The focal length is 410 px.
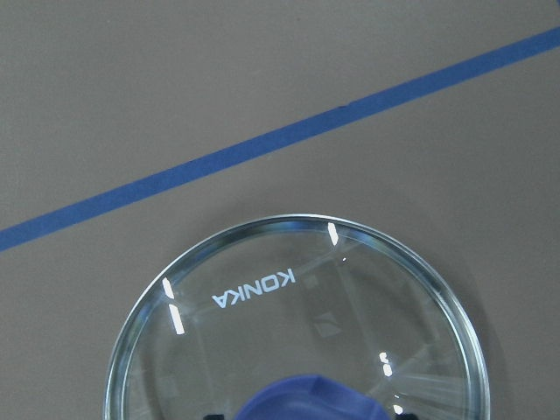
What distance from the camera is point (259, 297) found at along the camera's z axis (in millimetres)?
204

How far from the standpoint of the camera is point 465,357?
201mm

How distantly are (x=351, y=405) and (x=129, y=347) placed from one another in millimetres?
109

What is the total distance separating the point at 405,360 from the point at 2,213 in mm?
218

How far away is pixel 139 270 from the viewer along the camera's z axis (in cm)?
20.7

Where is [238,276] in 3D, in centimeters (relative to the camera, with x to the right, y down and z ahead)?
(-2.1, 3.2, 20.4)

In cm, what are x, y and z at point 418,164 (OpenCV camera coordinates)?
(7.2, -2.4, 21.2)

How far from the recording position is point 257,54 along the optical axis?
0.698ft

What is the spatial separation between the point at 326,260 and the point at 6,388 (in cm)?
17.4

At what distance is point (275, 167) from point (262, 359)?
0.318ft

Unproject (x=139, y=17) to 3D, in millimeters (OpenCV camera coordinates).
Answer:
(-74, -102, 212)

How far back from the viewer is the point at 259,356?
0.203 m

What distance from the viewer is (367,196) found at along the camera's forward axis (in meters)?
0.211

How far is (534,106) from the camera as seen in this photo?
215 millimetres

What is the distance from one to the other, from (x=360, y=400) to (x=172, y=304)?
0.099 m

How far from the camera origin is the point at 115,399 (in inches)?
7.73

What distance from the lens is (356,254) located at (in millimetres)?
204

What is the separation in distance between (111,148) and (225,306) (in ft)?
0.328
